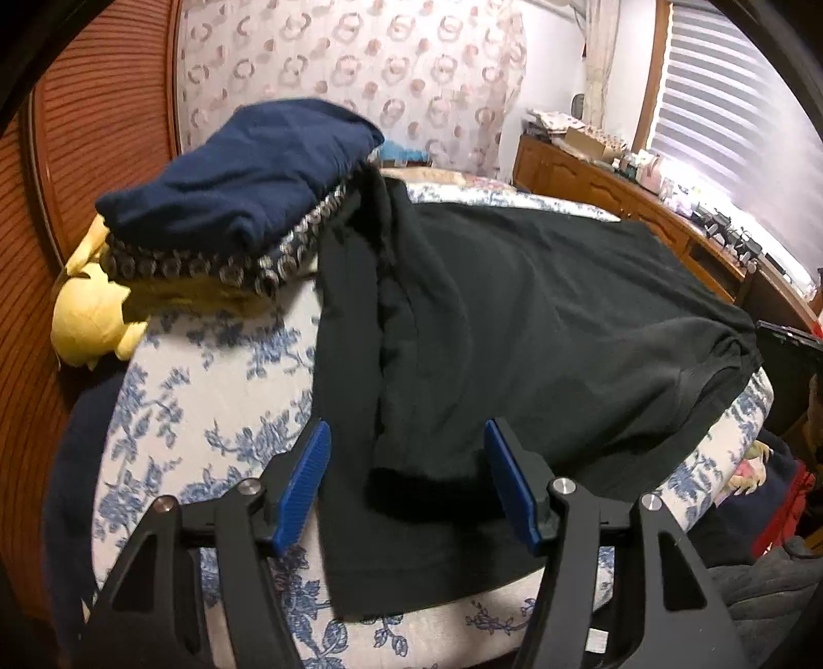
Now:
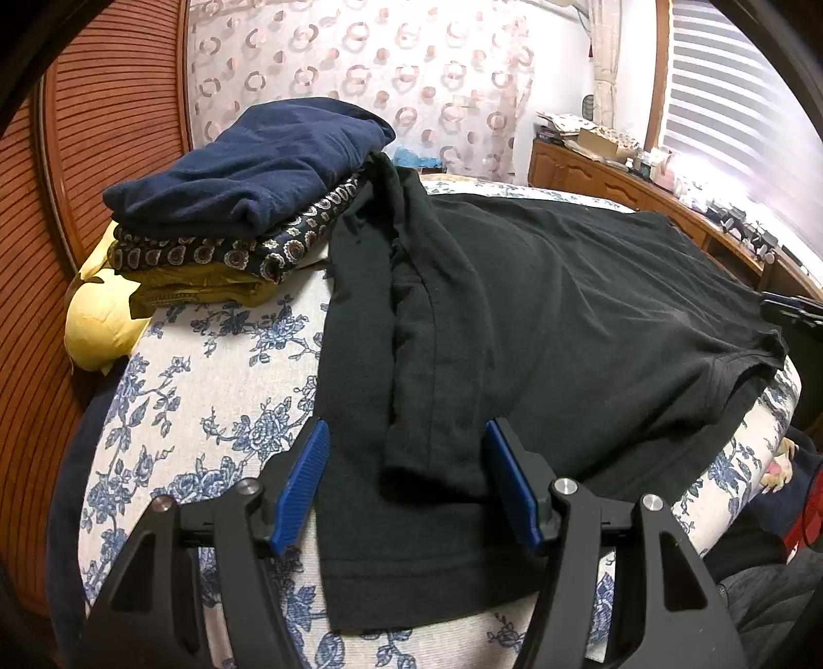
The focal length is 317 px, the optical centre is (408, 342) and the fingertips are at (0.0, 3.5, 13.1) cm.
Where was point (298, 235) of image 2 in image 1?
[290, 252]
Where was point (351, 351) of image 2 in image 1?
[342, 365]
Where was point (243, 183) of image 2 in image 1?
[238, 201]
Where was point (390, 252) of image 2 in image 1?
[377, 264]
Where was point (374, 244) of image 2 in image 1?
[361, 254]
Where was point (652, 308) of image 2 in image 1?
[626, 323]
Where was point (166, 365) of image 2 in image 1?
[166, 376]
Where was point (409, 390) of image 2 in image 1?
[395, 404]
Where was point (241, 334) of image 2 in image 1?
[237, 347]
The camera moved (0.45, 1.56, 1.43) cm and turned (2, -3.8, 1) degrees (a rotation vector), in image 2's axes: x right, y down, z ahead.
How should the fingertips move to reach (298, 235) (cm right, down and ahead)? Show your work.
In image 1: (290, 252)
Lens distortion: small
With the camera's turn undone = (290, 252) rotated by (-2, 3.8, -1) degrees = (313, 268)
Parallax in y = 268 - 235 = 33 px
Pixels from centre = 268 - 342 = -74 px
Depth = (focal length * move down - pixels from centre * move ahead) / parallax = (317 * 1.56 - (-74) * 1.43) / 33 = (494.52 - (-105.82)) / 33 = 600.34 / 33 = 18.2 cm
Right of the camera ≈ -6.9 cm
Down from the camera ≈ -6.7 cm
From the fingertips = (right, down, depth) - fingertips = (-6.9, -6.7, 18.2) - (0.0, 3.5, 13.1) = (-6.9, -10.2, 5.1) cm
Between the fingers? no
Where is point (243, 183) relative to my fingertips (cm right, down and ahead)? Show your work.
In image 1: (238, 201)
Lens distortion: too large to triangulate
Depth ≈ 15.3 cm
Right of the camera ≈ -9.8 cm
Down from the camera ≈ -9.4 cm
From the fingertips = (right, down, depth) - fingertips = (-9.8, -9.4, 15.3) - (0.0, 3.5, 13.1) = (-9.8, -12.9, 2.2) cm
Between the fingers? no
